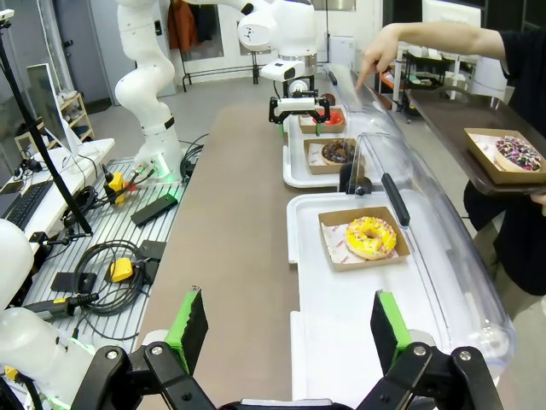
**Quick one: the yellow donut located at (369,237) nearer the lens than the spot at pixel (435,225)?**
No

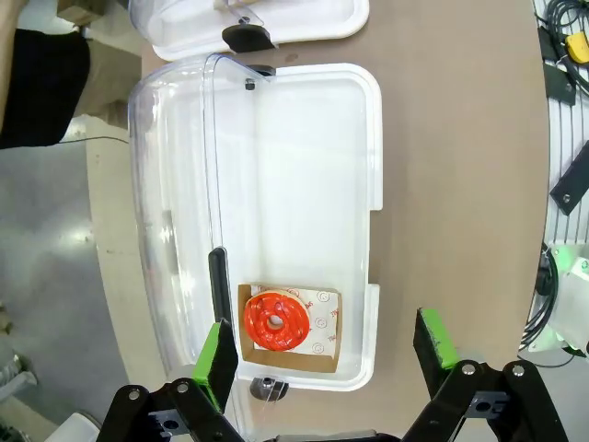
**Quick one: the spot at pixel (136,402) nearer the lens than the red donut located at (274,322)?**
Yes

